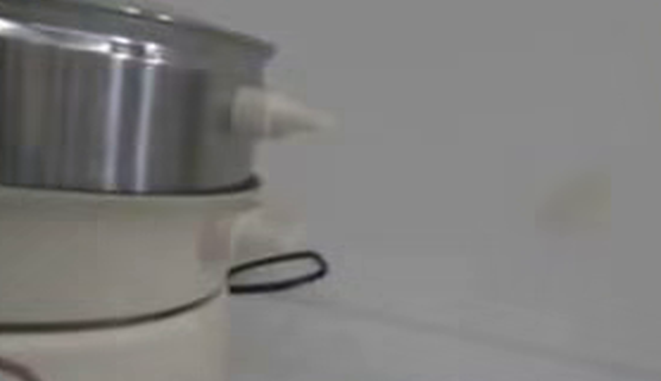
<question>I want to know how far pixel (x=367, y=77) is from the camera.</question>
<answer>The depth is 29.6in.</answer>
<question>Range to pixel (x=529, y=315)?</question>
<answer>The depth is 29.2in.</answer>
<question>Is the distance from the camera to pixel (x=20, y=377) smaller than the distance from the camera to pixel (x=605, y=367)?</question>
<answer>Yes.</answer>
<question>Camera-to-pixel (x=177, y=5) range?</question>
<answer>I'd estimate 30.4in.</answer>
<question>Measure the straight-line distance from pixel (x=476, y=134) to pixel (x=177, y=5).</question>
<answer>It's about 12.2in.</answer>
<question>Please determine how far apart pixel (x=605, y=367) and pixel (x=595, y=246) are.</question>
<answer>4.5in or so.</answer>
